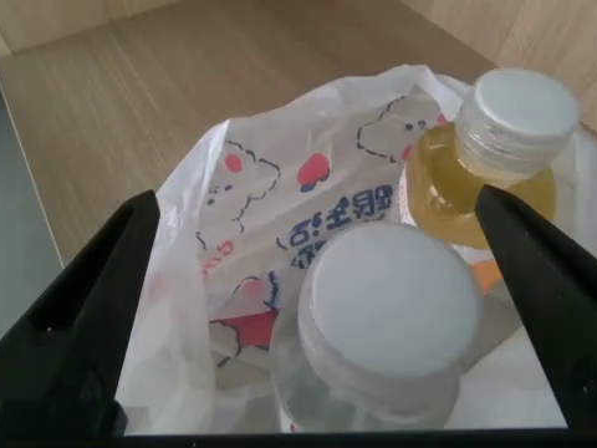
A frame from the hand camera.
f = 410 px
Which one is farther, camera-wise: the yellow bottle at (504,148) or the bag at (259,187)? The bag is deeper.
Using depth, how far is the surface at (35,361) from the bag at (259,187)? I get 18.7 centimetres.
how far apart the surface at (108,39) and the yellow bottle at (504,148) Roughly 47.7 centimetres in a straight line.
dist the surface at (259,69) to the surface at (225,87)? I get 4.4 centimetres.
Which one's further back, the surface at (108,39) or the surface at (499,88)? I think the surface at (108,39).
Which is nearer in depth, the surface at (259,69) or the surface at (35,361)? The surface at (35,361) is the nearer one.
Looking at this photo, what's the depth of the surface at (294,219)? 27.4 centimetres or so.
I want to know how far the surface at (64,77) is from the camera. Somewhere near 43.0 centimetres.
